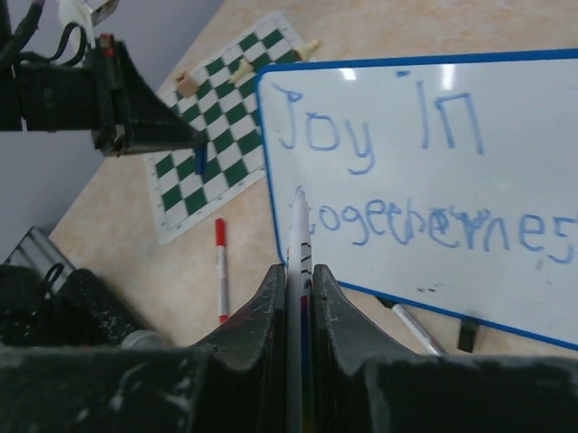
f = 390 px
How far apart, point to point, are pixel x=349, y=202 and pixel x=281, y=25, in cm? 46.1 centimeters
how far past pixel x=561, y=320 is pixel x=281, y=25, depth-wise
Measure in cm. 40.1 centimeters
Which one is less deep in the scene, pixel x=200, y=23 or pixel x=269, y=69? pixel x=269, y=69
Tell me which of pixel x=194, y=193 and pixel x=79, y=141 is more distant from the lens. pixel x=79, y=141
Camera-to-pixel x=349, y=202 range, in cm? 34.5 centimeters
